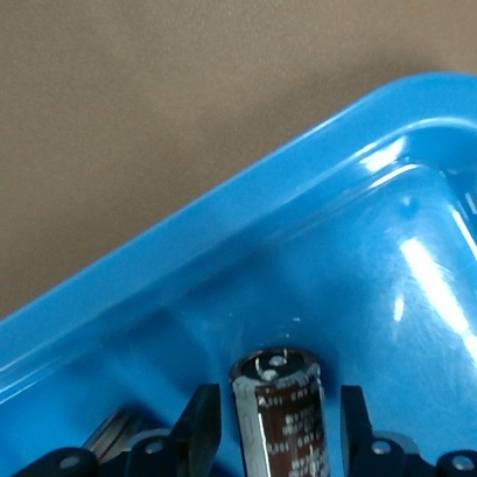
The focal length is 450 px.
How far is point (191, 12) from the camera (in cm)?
14.1
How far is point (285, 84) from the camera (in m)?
0.145
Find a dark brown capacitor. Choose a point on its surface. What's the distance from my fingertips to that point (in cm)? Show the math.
Where the fingertips would meet: pixel (278, 425), depth ≈ 16.4 cm
Dark brown capacitor: pixel (287, 442), depth ≈ 14.3 cm
Ahead = object depth - fingertip depth = 14.3 - 16.4 = -2.1 cm
Right of the fingertips ≈ 0.4 cm
Down from the fingertips ≈ -0.2 cm
Distance = √(ahead² + right² + down²) = √((-2.1)² + 0.4² + (-0.2)²) = 2.1 cm
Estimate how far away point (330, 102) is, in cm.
14.6
